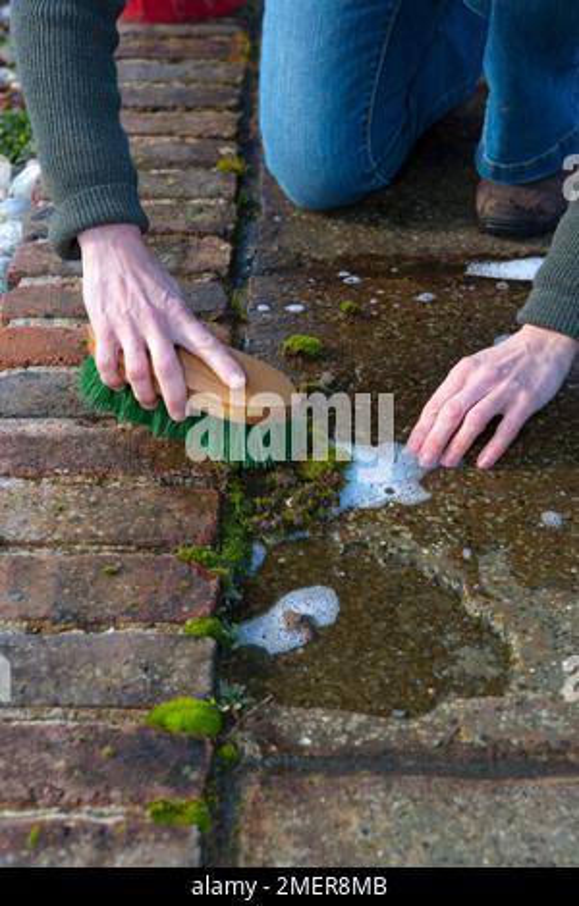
From where the camera stands, is the scrubbing brush or the red brick at column 178, row 47 closer?
=> Of the scrubbing brush and the red brick at column 178, row 47, the one in front from the camera's view is the scrubbing brush.
Measure longest side of the scrubbing brush.
=> The overall length of the scrubbing brush works out to 0.19 meters.
Distance of the green sweater cuff at column 93, row 214 from the lens?
=> Looking through the camera, the green sweater cuff at column 93, row 214 is about 1.68 meters away.
How far away from the viewer does the brown leather shoe sit?
=> Relative to the camera, the brown leather shoe sits at a depth of 2.06 meters.
